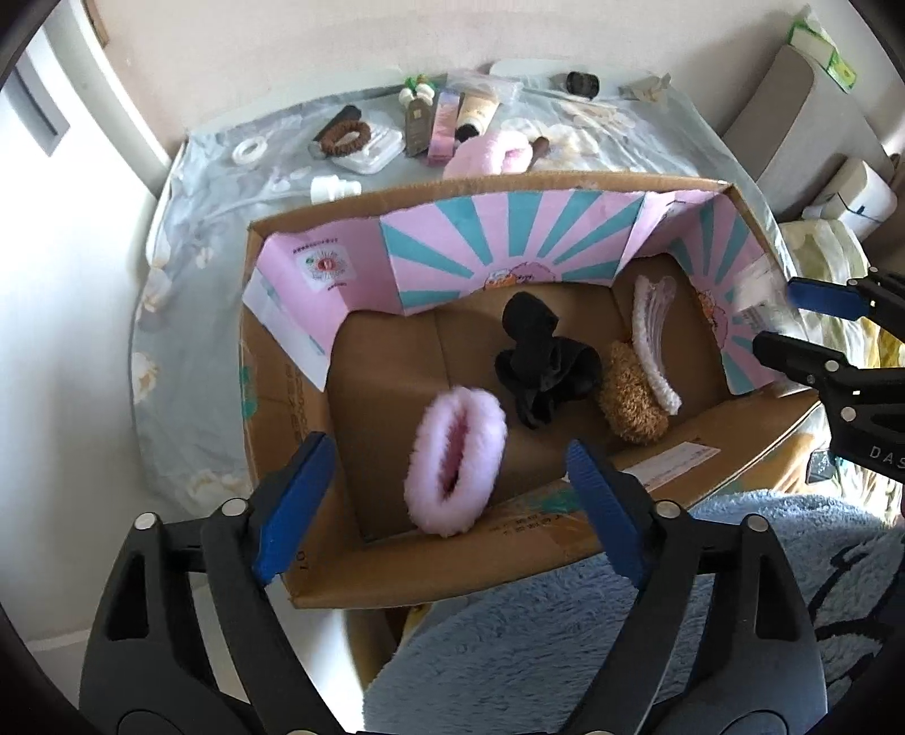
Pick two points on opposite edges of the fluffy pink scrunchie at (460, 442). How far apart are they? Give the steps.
Actual size ~ 7.6 cm
Edge pixels: (437, 533), (473, 389)
Apparent size = sqrt((473 - 437)**2 + (533 - 389)**2) = 148 px
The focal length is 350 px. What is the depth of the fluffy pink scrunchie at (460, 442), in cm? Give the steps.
Depth = focal length * actual size / apparent size = 350 * 7.6 / 148 = 18.0 cm
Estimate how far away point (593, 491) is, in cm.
9.2
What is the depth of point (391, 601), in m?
0.110
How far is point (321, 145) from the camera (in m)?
0.257
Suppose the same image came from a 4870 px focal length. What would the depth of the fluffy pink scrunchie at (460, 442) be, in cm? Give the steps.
Depth = focal length * actual size / apparent size = 4870 * 7.6 / 148 = 250.1 cm
